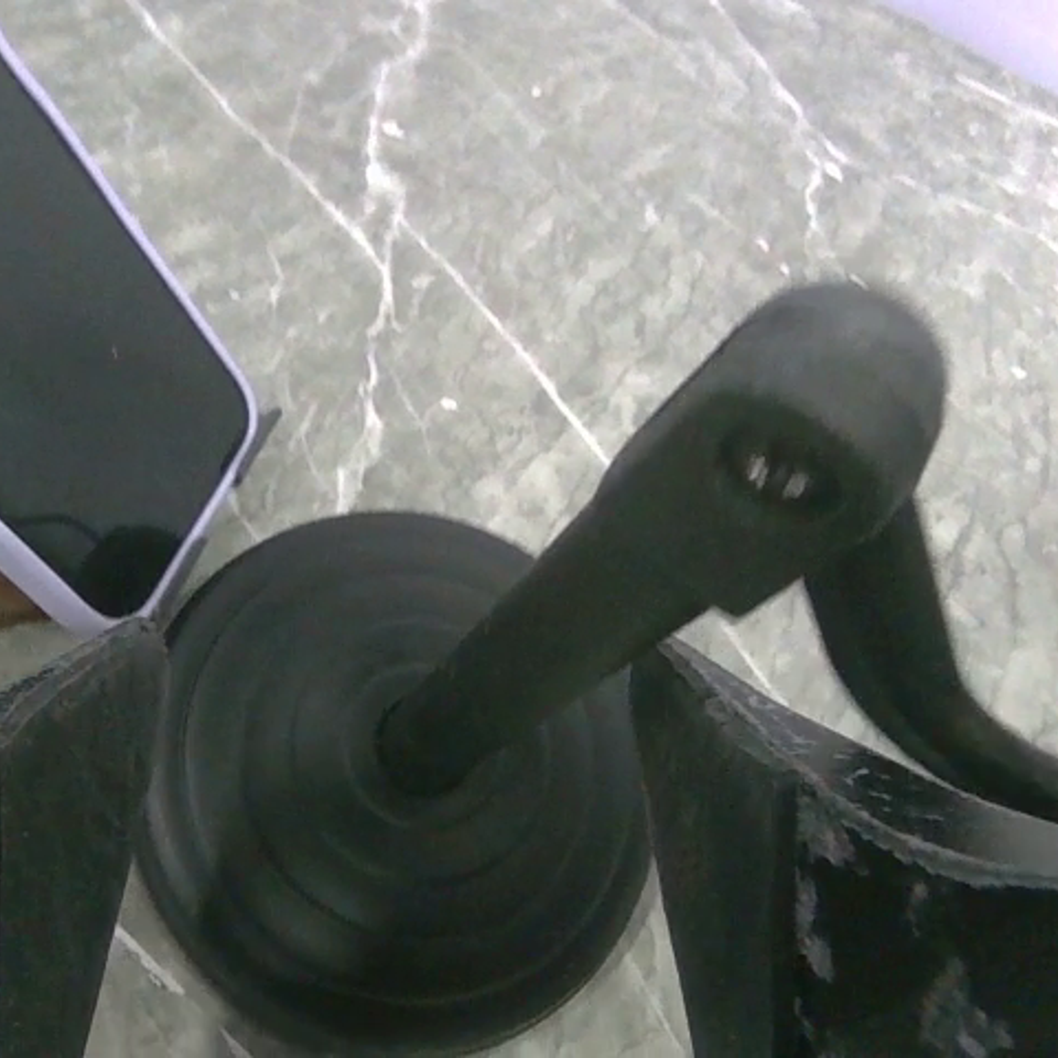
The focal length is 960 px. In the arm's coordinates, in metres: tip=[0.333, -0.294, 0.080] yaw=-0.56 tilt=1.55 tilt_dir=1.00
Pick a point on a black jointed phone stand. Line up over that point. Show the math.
Black jointed phone stand: pixel (395, 849)
Going straight down, the gripper lands at: (357, 786)
Error right in the picture ≈ 0.009 m
Error up in the picture ≈ -0.011 m
Picture right, in the arm's axes = (cos(yaw), sin(yaw)) = (cos(-0.56), sin(-0.56)) = (0.847, -0.531)
Picture up, in the arm's axes = (-sin(yaw), cos(yaw)) = (0.531, 0.847)
Move = error right × picture right + error up × picture up = 0.009 × (0.847, -0.531) + (-0.011) × (0.531, 0.847) = (0.002, -0.014) m
Target = tip + move = (0.333, -0.294) + (0.002, -0.014) = (0.335, -0.308) m
Length of the move = √(0.002² + (-0.014)²) = 0.014 m
Lined up before the move (within 0.02 m)? 0.014 < 0.02, so yes
